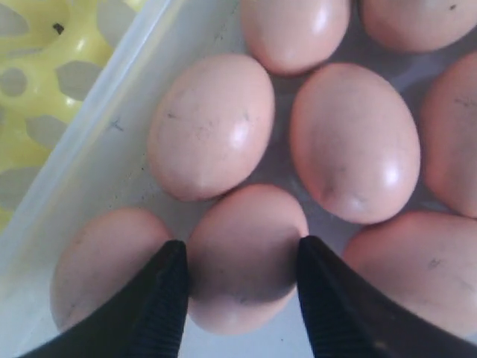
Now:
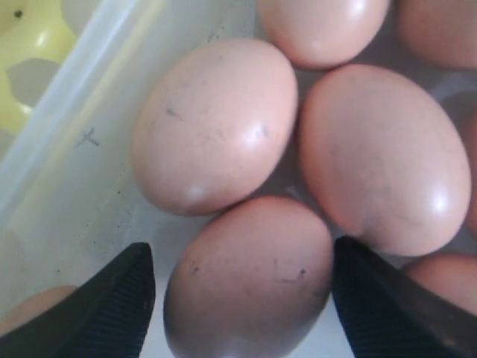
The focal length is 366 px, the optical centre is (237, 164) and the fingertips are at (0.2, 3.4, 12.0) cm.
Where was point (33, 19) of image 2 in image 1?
[73, 30]
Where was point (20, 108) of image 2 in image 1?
[65, 99]
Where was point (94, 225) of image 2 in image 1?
[122, 197]
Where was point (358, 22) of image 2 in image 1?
[322, 35]
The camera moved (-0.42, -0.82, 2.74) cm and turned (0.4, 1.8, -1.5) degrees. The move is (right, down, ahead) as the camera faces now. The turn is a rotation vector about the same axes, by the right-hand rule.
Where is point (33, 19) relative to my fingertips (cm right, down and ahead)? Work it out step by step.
Match in image 1: (73, 30)
Lens distortion: small
Corrected for the turn = (73, 30) rotated by (-0.4, -1.8, 1.5) degrees = (63, 27)
Disparity in x = 63 - 33 = 30 px
Pixels from centre = 63 - 237 = -174 px
Depth = (focal length * move right - pixels from centre * move ahead) / disparity = (366 * (-0.42) - (-174) * 2.74) / 30 = (-153.72 - (-476.76)) / 30 = 323.04 / 30 = 10.8 cm
Right of the camera = (x - centre x) * depth / focal length = (33 - 237) * 10.8 / 366 = -6.0 cm
Down from the camera = (y - centre y) * depth / focal length = (19 - 164) * 10.8 / 366 = -4.3 cm
Offset = (right, down, depth) - fingertips = (-6.0, -4.3, 10.8) - (0.2, 3.4, 12.0) = (-6.2, -7.7, -1.2) cm
Between the fingers? no
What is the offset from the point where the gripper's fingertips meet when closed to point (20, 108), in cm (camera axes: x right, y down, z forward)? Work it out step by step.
Match in image 1: (65, 99)
Lens distortion: small
Corrected for the turn = (65, 99) rotated by (-0.4, -1.8, 1.5) degrees = (53, 96)
Disparity in x = 53 - 20 = 33 px
Pixels from centre = 53 - 237 = -184 px
Depth = (focal length * move right - pixels from centre * move ahead) / disparity = (366 * (-0.42) - (-184) * 2.74) / 33 = (-153.72 - (-504.16)) / 33 = 350.44 / 33 = 10.6 cm
Right of the camera = (x - centre x) * depth / focal length = (20 - 237) * 10.6 / 366 = -6.3 cm
Down from the camera = (y - centre y) * depth / focal length = (108 - 164) * 10.6 / 366 = -1.6 cm
Offset = (right, down, depth) - fingertips = (-6.3, -1.6, 10.6) - (0.2, 3.4, 12.0) = (-6.5, -5.0, -1.4) cm
Between the fingers? no
